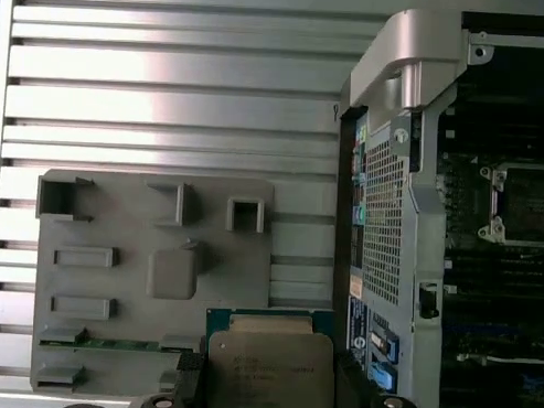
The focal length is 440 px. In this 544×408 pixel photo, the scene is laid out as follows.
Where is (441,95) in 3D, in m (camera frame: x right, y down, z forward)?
(0.102, -0.066, 0.270)

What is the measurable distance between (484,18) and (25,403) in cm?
48.3

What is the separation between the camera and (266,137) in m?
0.42

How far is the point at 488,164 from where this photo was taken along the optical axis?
0.41 metres

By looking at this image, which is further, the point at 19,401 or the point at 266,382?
the point at 19,401

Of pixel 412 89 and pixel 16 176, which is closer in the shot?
pixel 412 89

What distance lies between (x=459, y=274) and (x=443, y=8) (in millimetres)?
257

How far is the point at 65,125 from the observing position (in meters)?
0.41

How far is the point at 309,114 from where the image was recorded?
0.42 metres

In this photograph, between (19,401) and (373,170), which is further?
(19,401)

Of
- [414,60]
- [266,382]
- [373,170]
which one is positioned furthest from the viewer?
[373,170]

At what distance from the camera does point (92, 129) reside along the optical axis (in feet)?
1.35

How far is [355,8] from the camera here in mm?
429

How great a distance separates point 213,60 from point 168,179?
12.4 centimetres

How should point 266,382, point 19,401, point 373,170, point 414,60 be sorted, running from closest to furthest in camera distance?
point 266,382 < point 414,60 < point 373,170 < point 19,401

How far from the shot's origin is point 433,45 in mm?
255

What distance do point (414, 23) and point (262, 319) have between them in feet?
0.64

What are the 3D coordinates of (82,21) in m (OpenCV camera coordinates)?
(-0.186, -0.179, 0.414)

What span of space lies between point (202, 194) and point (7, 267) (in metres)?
0.20

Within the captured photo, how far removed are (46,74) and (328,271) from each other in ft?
1.09

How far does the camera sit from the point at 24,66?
40.9 cm

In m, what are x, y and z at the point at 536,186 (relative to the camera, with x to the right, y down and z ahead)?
(0.239, -0.016, 0.409)

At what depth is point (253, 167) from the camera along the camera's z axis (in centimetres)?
41.9
